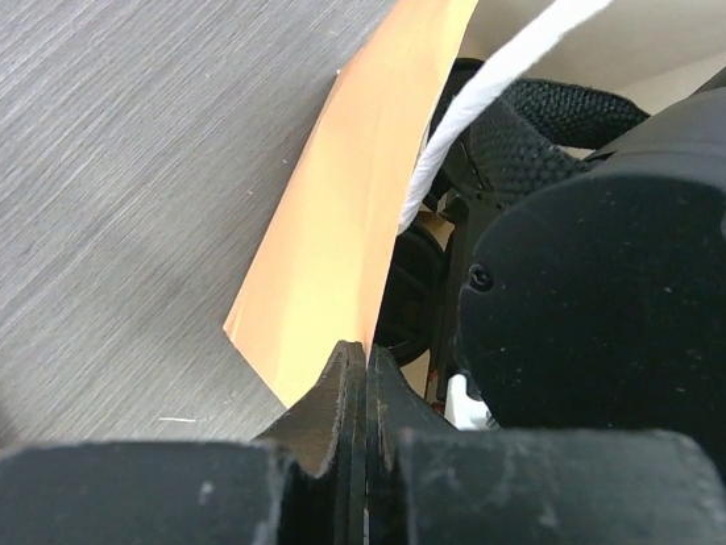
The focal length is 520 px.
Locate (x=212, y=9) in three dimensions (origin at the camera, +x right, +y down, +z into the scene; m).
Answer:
(-0.105, -0.184, 0.367)

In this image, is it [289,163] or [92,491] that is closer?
[92,491]

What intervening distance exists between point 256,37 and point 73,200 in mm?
170

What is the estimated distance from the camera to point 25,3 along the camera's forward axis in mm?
333

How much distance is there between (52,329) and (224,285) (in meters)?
0.113

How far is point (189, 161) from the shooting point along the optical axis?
36.3 centimetres

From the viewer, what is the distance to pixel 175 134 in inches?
14.20

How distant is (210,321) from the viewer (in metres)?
0.369

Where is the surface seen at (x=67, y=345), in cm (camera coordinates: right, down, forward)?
(-19.5, 4.8, 34.2)

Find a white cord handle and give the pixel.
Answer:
(490, 80)

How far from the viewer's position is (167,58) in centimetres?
35.8

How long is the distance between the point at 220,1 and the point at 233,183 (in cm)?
12.7

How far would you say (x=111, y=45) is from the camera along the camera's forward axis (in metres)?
0.348

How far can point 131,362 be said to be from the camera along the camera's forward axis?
354 millimetres

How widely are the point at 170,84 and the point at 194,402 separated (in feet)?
0.725

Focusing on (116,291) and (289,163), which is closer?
(116,291)

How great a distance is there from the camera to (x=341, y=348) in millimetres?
134

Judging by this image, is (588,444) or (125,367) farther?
(125,367)
